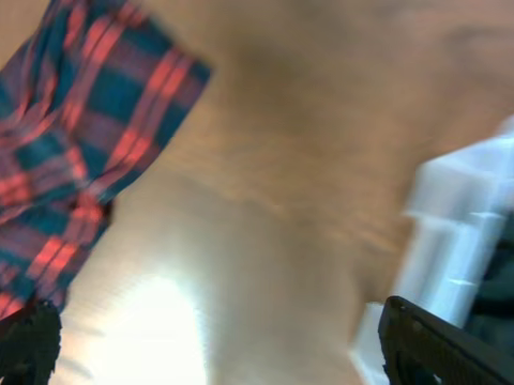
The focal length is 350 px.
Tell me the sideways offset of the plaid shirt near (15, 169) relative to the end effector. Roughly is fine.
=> 20 cm left.
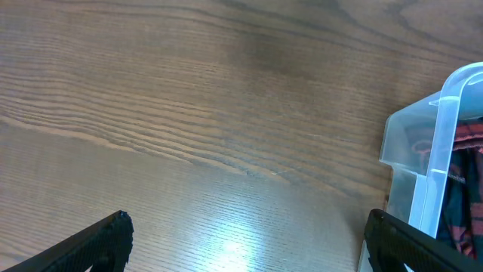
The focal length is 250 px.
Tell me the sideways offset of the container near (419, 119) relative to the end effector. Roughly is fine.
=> 17 cm right.
